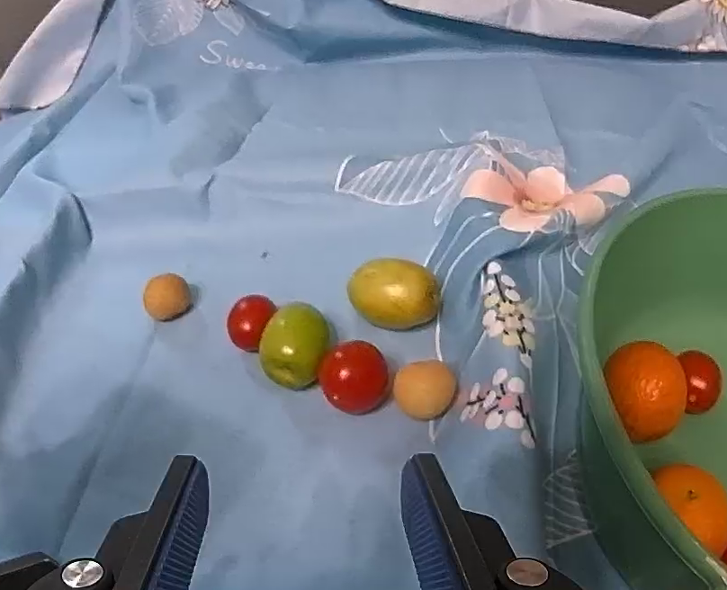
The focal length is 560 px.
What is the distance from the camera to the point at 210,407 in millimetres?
253

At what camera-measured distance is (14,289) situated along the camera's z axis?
288 mm

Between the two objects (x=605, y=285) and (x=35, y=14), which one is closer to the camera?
(x=605, y=285)

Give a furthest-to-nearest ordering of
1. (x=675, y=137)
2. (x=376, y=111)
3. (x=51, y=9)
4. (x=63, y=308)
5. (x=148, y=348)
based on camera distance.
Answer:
(x=51, y=9), (x=376, y=111), (x=675, y=137), (x=63, y=308), (x=148, y=348)

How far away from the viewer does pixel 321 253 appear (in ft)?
1.07

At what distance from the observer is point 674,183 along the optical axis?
0.35 meters

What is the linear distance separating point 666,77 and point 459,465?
0.47 metres

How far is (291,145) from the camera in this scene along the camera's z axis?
39.8 centimetres

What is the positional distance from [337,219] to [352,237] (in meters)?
0.02

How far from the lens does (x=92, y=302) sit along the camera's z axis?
31.2 centimetres

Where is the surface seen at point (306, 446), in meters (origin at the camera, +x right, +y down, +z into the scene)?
(-0.024, 0.066, 0.234)

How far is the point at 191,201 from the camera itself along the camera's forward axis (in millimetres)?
344

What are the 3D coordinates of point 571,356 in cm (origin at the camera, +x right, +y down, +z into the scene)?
(9.9, 2.8, 24.8)

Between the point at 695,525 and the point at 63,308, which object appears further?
the point at 63,308

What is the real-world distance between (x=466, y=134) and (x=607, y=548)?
315mm

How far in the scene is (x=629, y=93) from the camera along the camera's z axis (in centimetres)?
44.7

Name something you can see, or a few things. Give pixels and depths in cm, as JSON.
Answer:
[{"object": "small tan fruit", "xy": [166, 296], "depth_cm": 28.8}, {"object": "green fruit", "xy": [292, 344], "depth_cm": 24.4}, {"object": "yellow-green fruit", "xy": [394, 294], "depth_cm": 26.2}, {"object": "red tomato", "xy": [252, 321], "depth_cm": 26.8}]

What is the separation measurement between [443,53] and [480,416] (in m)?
0.45
